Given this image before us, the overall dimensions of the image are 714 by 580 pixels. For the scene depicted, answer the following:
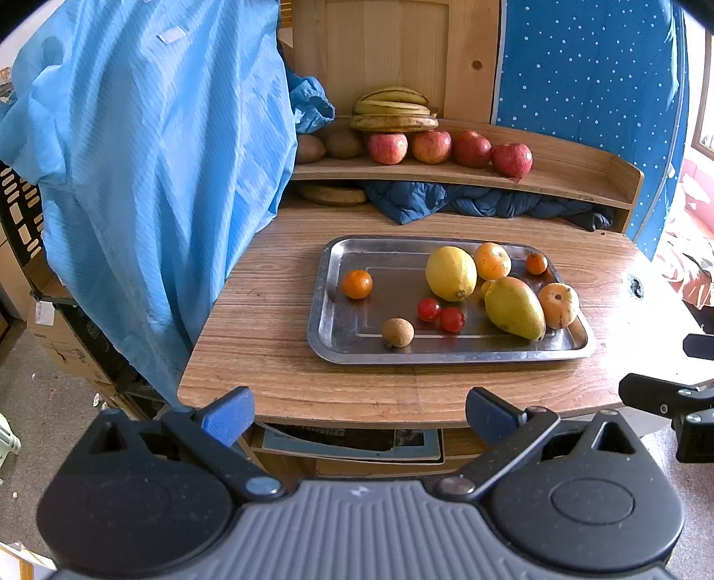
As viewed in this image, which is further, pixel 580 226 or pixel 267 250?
pixel 580 226

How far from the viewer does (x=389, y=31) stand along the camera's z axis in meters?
0.402

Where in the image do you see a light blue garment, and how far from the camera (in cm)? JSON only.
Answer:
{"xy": [147, 179], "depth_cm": 26.1}

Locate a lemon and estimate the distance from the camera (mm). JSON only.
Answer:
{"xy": [451, 272], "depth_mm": 328}

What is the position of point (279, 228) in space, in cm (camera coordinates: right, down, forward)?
(-12.0, -11.7, 47.2)

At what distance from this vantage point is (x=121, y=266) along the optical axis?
31.1cm

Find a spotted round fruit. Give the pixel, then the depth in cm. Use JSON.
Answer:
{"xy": [558, 305], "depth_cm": 29.9}

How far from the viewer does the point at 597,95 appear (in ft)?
1.323

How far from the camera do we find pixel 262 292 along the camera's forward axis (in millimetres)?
365

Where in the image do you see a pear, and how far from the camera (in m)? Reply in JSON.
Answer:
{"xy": [513, 307], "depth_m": 0.299}

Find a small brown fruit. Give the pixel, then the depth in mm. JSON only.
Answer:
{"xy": [397, 333], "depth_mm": 298}

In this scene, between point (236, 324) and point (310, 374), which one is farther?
point (236, 324)

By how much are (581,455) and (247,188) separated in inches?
17.91

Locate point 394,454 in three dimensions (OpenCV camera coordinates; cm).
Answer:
(3.9, 17.0, 35.7)

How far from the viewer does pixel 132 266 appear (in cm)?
30.0

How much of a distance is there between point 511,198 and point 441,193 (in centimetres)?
12.5

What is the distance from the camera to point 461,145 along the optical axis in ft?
1.549

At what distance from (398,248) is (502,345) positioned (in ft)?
0.599

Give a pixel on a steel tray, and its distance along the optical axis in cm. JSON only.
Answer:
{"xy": [344, 344], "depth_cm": 31.2}

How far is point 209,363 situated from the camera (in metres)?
0.288

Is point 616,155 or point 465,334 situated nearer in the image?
point 465,334

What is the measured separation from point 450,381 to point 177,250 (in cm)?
32.7

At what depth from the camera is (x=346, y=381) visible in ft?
0.922
